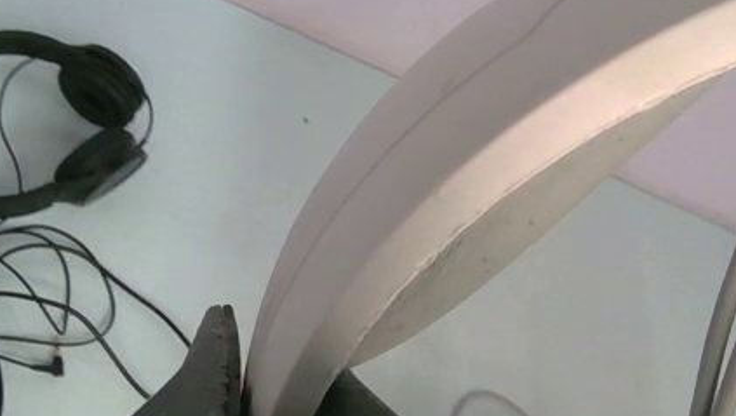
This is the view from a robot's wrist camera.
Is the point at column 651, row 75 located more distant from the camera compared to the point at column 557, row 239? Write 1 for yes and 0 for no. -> 0
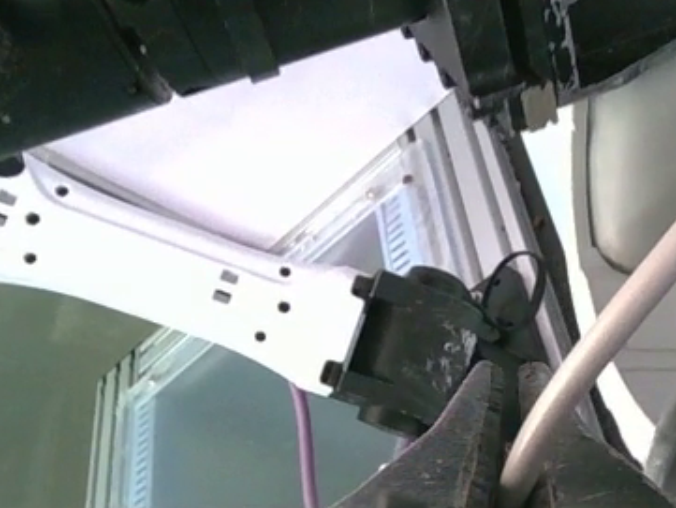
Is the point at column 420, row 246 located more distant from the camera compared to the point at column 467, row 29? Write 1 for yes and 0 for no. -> 1
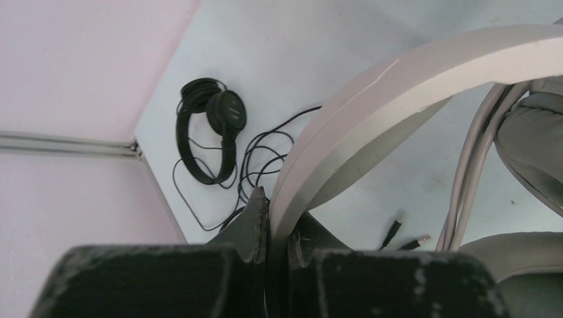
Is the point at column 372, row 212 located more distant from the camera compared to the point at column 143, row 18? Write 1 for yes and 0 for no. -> 0
